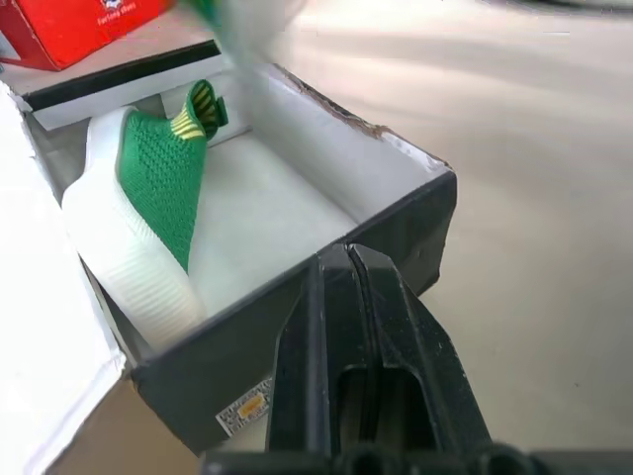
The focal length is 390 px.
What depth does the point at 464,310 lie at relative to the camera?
0.146 metres

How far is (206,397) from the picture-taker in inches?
3.93

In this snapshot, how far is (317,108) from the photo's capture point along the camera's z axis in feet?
0.559

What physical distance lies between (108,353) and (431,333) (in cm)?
6.9

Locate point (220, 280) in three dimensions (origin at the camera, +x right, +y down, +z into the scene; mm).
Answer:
(-40, 17, 161)

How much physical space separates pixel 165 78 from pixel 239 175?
57mm

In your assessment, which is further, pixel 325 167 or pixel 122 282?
pixel 325 167

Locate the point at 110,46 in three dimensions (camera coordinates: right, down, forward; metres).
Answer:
(-0.209, -0.197, 0.392)

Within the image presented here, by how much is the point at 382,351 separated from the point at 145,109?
172 mm

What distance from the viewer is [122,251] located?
0.105 m

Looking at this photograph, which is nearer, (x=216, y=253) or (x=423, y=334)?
(x=423, y=334)

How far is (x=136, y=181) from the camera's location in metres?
0.148

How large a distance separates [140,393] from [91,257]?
41 mm

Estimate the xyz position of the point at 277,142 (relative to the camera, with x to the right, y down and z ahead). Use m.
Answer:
(-0.021, -0.052, 0.210)

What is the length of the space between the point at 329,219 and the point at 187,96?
3.61 inches

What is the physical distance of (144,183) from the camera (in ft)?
0.493

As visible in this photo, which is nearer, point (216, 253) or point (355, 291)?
point (355, 291)

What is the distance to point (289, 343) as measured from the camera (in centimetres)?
6.6

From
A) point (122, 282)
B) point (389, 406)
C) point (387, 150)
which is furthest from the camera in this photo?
point (387, 150)

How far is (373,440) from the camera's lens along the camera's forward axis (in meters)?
0.063

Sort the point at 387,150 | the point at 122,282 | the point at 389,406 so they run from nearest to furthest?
the point at 389,406, the point at 122,282, the point at 387,150

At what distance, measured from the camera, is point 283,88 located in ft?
0.610

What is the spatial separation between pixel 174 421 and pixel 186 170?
110 mm
